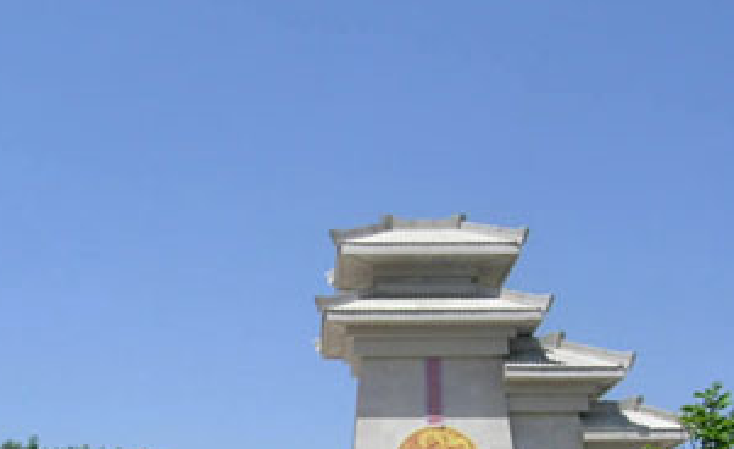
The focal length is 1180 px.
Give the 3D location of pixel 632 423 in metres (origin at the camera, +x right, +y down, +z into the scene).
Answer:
(7.11, 5.38, 32.63)

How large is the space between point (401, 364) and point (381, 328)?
1.15 m

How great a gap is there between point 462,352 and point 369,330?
8.31ft

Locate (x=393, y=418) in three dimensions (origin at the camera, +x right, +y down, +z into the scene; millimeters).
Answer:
(696, 5024, 30680)

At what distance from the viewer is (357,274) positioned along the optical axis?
33.1 metres

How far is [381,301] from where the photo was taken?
31512 mm

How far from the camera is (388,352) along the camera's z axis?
31175 mm

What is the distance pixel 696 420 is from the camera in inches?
538

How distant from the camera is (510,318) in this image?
3093cm

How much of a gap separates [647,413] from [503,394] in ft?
21.8

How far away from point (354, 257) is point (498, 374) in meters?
4.87

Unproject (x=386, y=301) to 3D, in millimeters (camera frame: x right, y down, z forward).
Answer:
(505, 2039, 31511)

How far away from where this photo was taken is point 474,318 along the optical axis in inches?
1213

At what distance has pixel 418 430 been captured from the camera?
100 feet

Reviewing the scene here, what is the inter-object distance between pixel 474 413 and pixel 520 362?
195 centimetres

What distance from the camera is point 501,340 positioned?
103 feet

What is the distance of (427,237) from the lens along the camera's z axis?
32.6 metres

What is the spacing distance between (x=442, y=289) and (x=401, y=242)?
67.8 inches
